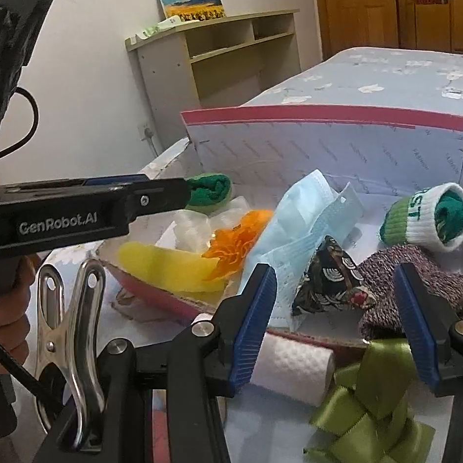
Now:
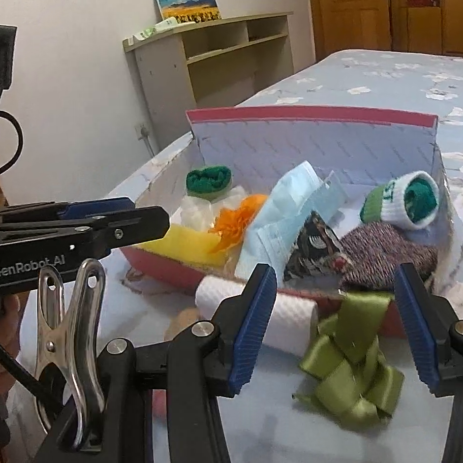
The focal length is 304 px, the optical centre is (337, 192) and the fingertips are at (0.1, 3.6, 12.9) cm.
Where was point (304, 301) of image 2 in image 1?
[318, 350]
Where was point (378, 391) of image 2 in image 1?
[404, 448]
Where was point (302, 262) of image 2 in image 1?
[315, 297]
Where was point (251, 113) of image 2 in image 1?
[254, 113]
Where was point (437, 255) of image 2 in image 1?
out of view
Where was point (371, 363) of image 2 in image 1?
[398, 419]
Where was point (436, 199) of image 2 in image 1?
out of view
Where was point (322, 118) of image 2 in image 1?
[334, 119]
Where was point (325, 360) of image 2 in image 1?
[343, 414]
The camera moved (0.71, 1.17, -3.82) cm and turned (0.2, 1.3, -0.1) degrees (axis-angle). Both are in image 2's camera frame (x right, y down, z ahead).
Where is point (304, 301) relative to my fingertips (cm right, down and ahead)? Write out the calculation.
Match in image 1: (318, 350)
Lens distortion: too large to triangulate
Estimated depth ≈ 16.4 cm
Right of the camera ≈ -1.9 cm
Down from the camera ≈ 6.2 cm
Offset = (right, down, depth) − fingertips = (-1.9, 6.2, 16.4) − (0.1, 3.6, 12.9) = (-2.0, 2.6, 3.5) cm
Would the fingertips close on that exact spot? no
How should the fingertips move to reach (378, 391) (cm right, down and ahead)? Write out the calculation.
Match in image 1: (404, 448)
Lens distortion: too large to triangulate
Estimated depth ≈ 14.4 cm
Right of the camera ≈ 2.3 cm
Down from the camera ≈ 11.2 cm
Offset = (right, down, depth) − fingertips = (2.3, 11.2, 14.4) − (0.1, 3.6, 12.9) = (2.2, 7.6, 1.5) cm
Would the fingertips close on that exact spot? no
